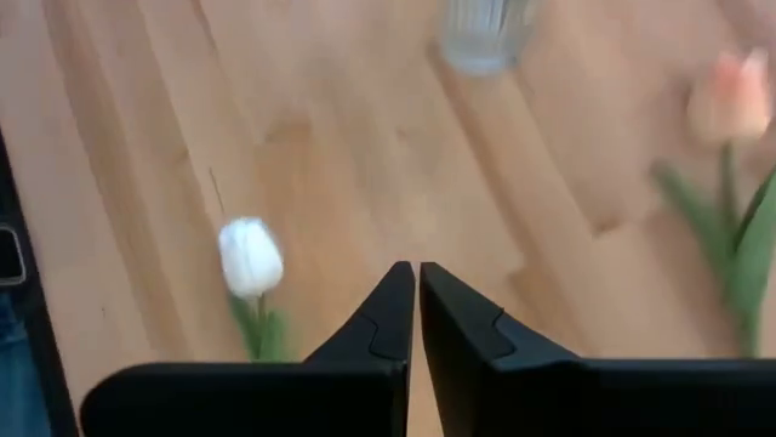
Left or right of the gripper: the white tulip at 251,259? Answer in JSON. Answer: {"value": "left"}
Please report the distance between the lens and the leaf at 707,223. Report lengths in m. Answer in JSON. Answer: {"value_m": 0.215}
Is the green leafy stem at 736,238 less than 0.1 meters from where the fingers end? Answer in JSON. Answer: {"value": false}
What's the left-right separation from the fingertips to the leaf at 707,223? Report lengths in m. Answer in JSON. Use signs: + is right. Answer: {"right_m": 0.167}
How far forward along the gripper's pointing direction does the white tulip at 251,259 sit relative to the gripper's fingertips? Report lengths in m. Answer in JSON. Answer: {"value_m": 0.110}
